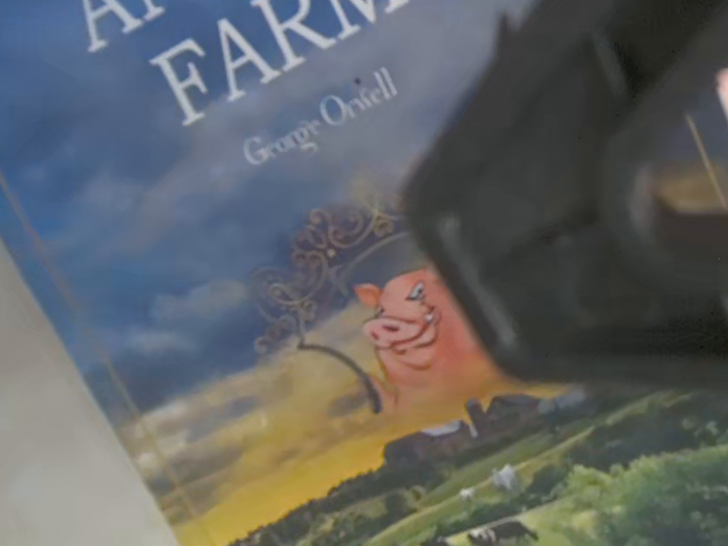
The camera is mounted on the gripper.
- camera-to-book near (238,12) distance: 5.5 in
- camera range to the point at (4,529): 7.2 in
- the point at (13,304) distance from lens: 6.8 in
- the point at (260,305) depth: 6.4 in
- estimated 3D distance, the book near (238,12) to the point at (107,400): 3.3 in
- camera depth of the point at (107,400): 6.9 in
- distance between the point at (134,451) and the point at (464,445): 2.8 in
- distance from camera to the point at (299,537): 7.0 in
